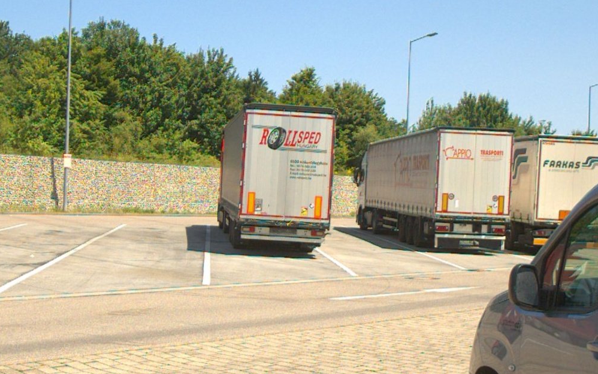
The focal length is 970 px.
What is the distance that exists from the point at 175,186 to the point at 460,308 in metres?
40.4

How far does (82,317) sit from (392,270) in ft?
41.9

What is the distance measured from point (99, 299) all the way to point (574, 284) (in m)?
11.8

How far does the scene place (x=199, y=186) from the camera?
2176 inches

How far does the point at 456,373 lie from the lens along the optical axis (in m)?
8.59

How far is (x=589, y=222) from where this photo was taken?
461 centimetres

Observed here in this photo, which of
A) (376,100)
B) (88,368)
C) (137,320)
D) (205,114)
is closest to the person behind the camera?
(88,368)

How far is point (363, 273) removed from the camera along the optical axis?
915 inches

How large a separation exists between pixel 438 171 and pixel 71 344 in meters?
23.8

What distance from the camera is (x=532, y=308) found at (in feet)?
16.4

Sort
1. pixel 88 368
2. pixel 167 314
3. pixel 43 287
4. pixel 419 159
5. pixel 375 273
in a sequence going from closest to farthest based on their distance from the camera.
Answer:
pixel 88 368
pixel 167 314
pixel 43 287
pixel 375 273
pixel 419 159

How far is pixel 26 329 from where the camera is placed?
36.8ft

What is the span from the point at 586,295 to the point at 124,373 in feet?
14.2

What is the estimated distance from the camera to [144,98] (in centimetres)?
5648

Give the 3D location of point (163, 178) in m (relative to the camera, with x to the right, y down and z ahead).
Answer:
(-7.51, -0.48, 53.33)

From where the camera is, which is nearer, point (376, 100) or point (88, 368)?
point (88, 368)

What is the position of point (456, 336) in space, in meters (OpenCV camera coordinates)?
(1.72, 1.57, 10.78)

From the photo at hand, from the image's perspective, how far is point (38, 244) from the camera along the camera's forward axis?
2651 centimetres

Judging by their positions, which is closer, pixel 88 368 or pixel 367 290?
pixel 88 368

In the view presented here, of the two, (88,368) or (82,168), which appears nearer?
(88,368)

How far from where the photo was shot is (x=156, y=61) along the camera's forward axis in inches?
2257

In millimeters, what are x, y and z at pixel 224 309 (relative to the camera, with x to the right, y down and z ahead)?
(-1085, 1719, 14147)

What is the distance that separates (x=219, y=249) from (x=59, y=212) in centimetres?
1985
